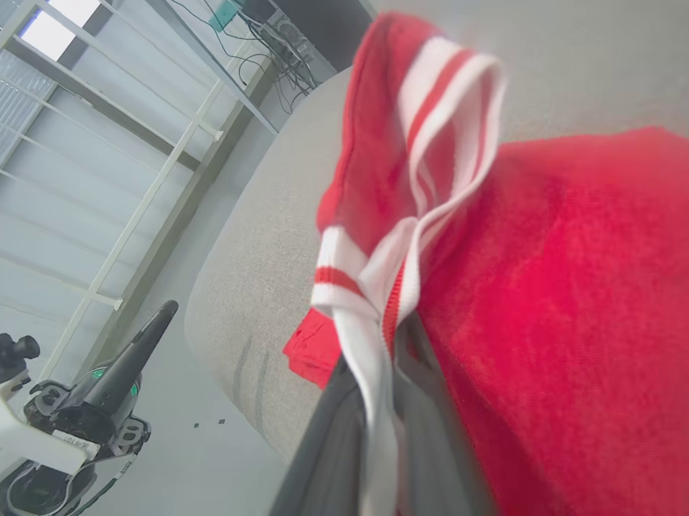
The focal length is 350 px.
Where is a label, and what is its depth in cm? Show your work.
Position in the image: (72, 439)
Edge pixels: (61, 430), (97, 453)
Apparent span = sqrt((97 - 61)**2 + (453 - 430)**2) = 43 px
Physical span ~ 2.8 cm
Depth = focal length * physical span / apparent span = 350 * 2.8 / 43 = 22.8 cm
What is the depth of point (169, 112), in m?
1.521
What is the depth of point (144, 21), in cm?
138.2
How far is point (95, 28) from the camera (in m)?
1.328
